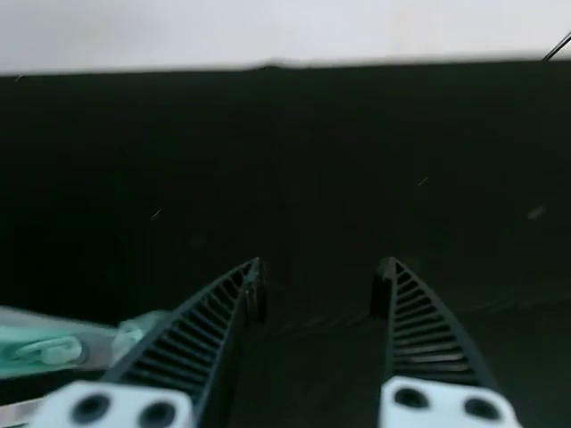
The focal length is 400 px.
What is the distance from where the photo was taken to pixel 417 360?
87 millimetres

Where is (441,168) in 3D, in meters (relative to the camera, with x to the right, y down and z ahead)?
(0.159, -0.051, 0.440)

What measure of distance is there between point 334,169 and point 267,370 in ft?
0.694

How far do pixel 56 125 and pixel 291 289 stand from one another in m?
0.304

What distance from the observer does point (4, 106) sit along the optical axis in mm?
432

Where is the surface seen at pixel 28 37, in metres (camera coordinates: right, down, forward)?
(-0.259, -0.173, 0.390)

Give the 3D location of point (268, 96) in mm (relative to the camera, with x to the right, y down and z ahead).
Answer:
(-32, -137, 468)

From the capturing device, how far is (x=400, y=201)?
0.418 meters

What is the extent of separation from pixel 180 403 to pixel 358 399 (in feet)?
0.966

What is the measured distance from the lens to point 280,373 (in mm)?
337

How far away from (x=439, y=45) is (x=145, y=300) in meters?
0.465

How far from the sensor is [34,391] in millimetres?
319

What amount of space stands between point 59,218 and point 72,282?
6.7 centimetres

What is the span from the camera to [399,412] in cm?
7.1

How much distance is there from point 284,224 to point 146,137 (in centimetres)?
17.7

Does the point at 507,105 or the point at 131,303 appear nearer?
the point at 131,303

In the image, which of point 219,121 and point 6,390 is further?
point 219,121

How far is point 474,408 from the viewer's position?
7.2cm

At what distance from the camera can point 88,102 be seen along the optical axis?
44.3 centimetres

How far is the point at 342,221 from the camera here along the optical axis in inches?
15.88

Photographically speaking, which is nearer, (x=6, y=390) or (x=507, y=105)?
(x=6, y=390)
